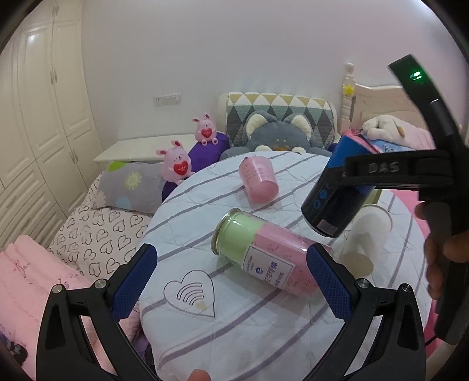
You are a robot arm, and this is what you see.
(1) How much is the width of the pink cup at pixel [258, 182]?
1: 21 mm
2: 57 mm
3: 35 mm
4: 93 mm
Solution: 2: 57 mm
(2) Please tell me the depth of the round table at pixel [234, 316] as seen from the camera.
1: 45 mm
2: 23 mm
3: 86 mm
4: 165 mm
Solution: 4: 165 mm
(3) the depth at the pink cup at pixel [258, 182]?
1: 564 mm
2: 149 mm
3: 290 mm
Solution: 3: 290 mm
